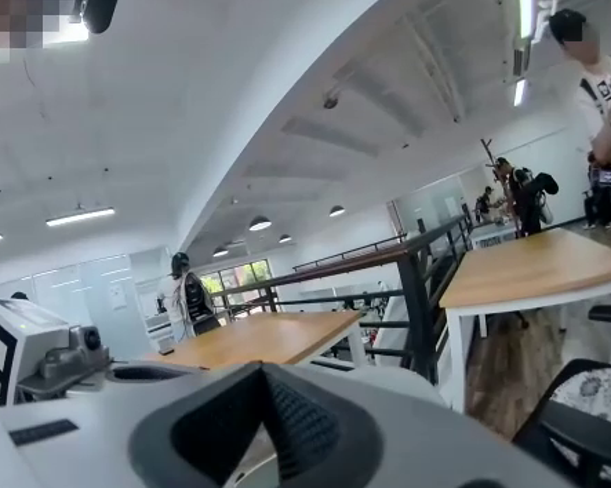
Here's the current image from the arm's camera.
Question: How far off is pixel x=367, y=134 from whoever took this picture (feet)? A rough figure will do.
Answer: 16 ft

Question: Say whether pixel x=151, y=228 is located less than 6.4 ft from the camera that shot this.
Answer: No

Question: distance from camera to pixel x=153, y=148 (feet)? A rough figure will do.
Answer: 9 ft

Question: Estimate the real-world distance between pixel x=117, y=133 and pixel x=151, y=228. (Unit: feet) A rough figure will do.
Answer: 8 ft

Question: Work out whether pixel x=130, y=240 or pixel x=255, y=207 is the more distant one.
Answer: Pixel x=255, y=207

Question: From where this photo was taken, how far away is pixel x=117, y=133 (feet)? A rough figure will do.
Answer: 7 ft

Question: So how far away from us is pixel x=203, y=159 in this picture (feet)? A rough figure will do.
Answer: 8 ft

